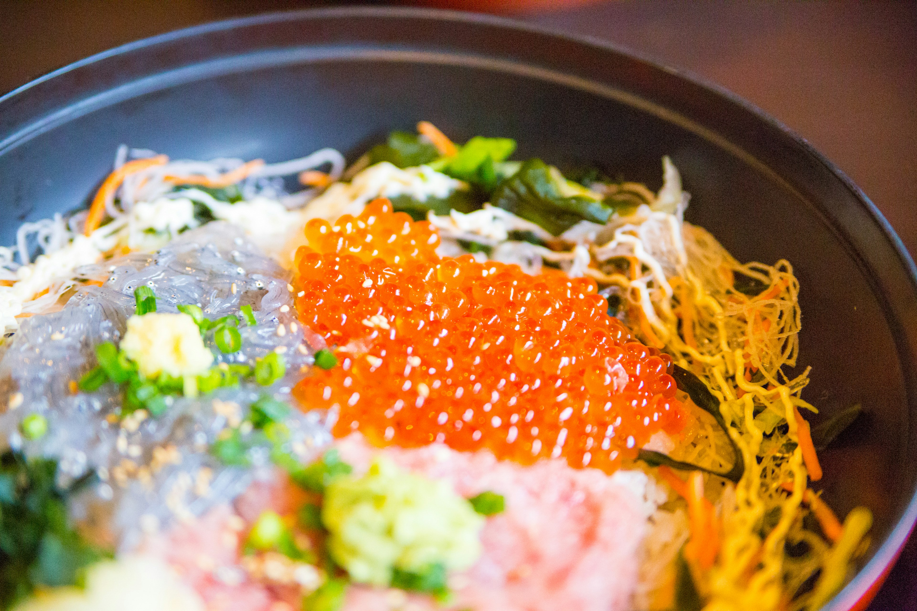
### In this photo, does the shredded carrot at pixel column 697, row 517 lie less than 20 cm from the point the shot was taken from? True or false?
True

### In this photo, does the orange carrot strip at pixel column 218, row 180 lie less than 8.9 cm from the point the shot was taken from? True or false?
False

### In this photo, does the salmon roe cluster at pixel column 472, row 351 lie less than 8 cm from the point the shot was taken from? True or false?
False

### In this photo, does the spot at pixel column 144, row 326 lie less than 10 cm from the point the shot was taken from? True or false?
False

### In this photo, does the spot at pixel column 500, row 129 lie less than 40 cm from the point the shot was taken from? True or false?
True

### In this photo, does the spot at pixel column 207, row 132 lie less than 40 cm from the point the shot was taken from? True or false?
True

